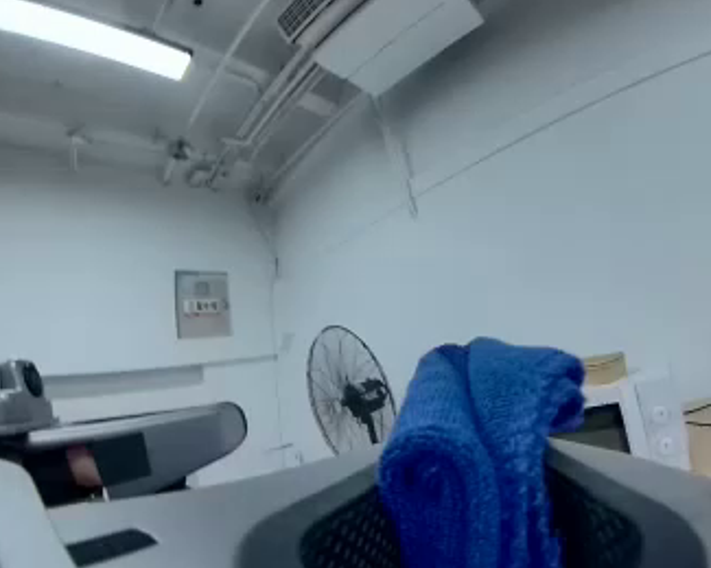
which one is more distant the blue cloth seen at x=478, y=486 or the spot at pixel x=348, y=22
spot at pixel x=348, y=22
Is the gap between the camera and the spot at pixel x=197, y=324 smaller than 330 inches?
Yes
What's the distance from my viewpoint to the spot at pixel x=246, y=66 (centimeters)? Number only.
248
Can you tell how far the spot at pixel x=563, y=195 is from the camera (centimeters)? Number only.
138
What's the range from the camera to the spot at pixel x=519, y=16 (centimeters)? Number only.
161
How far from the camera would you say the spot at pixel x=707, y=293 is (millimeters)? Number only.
825
